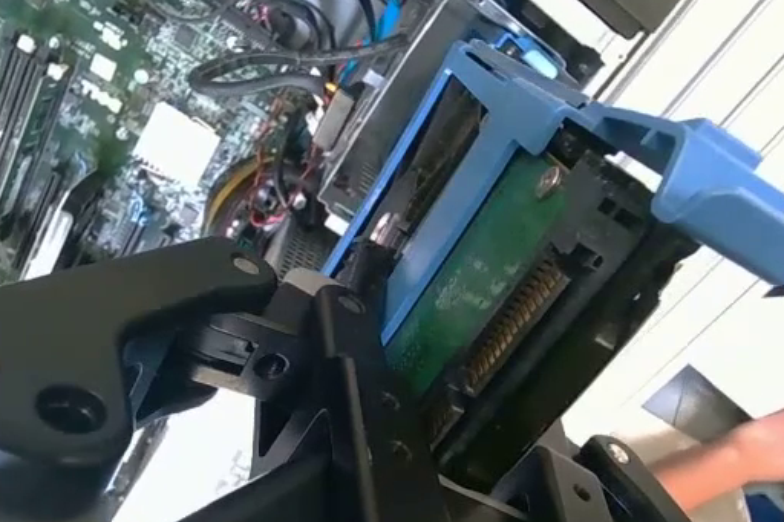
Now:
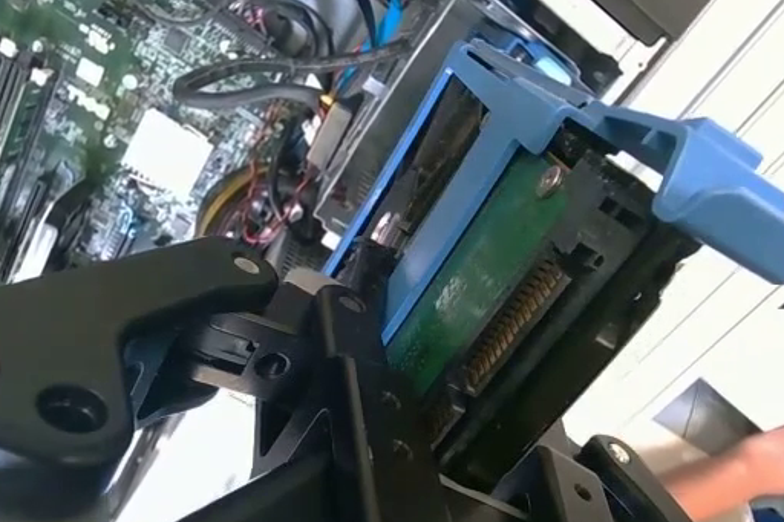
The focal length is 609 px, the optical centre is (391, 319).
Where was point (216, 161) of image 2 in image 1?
[223, 153]
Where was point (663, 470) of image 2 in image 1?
[654, 459]
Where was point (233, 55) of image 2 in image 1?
[240, 50]
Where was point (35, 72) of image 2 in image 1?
[52, 67]
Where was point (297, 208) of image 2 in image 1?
[301, 197]
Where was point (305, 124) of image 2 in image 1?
[308, 116]
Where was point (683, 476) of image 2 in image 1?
[674, 464]
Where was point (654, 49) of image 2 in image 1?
[633, 42]
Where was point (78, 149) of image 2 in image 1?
[91, 141]
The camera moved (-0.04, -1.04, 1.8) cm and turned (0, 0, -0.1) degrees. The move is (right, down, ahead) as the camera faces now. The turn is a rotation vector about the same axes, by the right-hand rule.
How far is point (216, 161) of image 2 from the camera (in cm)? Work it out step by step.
In image 1: (223, 153)
Lens distortion: small
With the camera's turn undone = (223, 153) rotated by (0, 0, 0.1) degrees = (223, 153)
Shift in y = 153 − 161 = -8 px, too small to triangulate
Depth ≈ 39.2 cm
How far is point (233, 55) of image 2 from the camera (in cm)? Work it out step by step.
In image 1: (240, 50)
Lens distortion: small
With the camera's turn undone = (240, 50) rotated by (0, 0, 0.1) degrees = (240, 50)
Shift in x = 240 − 233 = 7 px, too small to triangulate
Depth ≈ 35.8 cm
